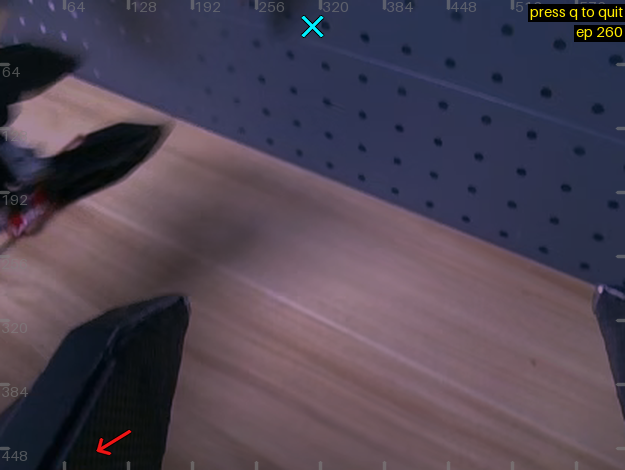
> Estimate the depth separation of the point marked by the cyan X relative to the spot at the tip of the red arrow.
273 mm.
